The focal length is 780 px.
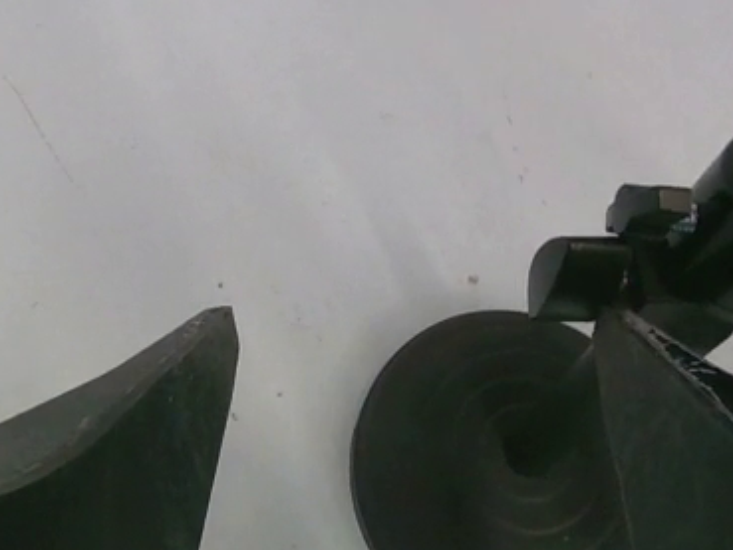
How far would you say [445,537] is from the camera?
0.26 metres

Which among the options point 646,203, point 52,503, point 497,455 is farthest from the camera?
point 497,455

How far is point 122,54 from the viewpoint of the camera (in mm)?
344

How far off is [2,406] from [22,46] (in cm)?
16.1

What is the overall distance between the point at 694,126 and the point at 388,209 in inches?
6.33

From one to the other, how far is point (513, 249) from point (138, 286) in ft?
0.49

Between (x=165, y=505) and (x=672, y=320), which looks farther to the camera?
(x=672, y=320)

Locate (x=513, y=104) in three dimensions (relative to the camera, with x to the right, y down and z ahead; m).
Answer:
(0.069, -0.080, 0.356)

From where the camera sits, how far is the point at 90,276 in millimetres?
295

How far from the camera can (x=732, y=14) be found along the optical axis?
1.316 ft

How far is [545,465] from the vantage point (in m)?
0.26

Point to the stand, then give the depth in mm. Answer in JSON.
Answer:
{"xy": [507, 505], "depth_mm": 261}

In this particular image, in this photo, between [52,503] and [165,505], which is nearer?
[52,503]

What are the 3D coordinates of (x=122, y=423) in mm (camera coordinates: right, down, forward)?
(-30, 18, 101)

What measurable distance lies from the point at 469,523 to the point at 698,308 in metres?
0.14

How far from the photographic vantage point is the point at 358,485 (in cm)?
26.5

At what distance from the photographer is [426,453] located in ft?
0.88

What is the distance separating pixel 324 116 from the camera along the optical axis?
341mm
